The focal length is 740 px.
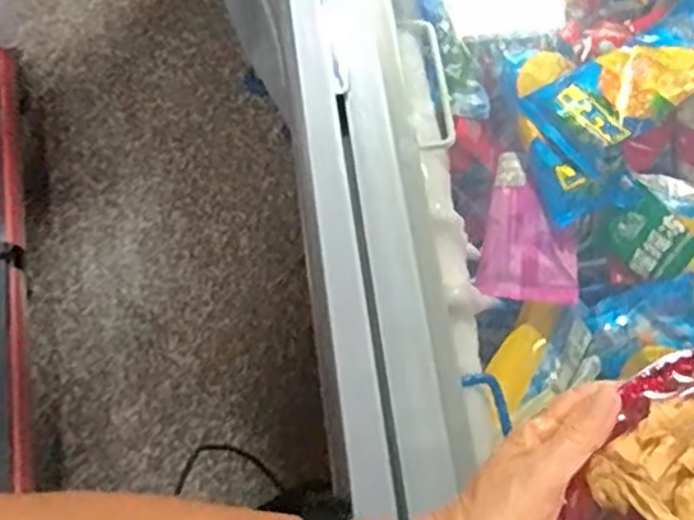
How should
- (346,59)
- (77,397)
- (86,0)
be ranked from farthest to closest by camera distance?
1. (86,0)
2. (77,397)
3. (346,59)

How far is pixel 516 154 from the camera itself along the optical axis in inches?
23.90

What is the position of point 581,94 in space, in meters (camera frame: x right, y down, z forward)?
(0.192, -0.135, 0.579)

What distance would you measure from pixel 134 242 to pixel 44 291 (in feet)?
0.570

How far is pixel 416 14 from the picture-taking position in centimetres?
60.7

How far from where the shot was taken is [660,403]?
385mm

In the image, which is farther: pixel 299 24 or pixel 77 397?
pixel 77 397

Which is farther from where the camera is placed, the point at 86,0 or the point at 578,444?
the point at 86,0

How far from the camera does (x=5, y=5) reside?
158.5 cm

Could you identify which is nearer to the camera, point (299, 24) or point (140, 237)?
point (299, 24)

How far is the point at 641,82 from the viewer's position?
57.1cm

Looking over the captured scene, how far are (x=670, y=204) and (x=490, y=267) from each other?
15.5 cm

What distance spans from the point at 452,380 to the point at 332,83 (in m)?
0.224

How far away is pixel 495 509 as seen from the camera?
35.6 cm

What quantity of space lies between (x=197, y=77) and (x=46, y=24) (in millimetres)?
361

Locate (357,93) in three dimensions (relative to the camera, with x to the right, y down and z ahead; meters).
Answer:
(0.010, -0.119, 0.527)

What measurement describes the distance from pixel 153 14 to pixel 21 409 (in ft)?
2.849

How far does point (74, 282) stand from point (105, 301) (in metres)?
0.069

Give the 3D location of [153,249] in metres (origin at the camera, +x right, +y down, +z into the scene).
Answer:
(-0.356, -0.024, 1.497)

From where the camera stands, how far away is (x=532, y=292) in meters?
0.563

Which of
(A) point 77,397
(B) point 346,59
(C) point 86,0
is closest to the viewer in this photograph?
(B) point 346,59

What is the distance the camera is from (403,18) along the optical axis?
58.9 cm

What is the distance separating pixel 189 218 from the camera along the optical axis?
1508 millimetres
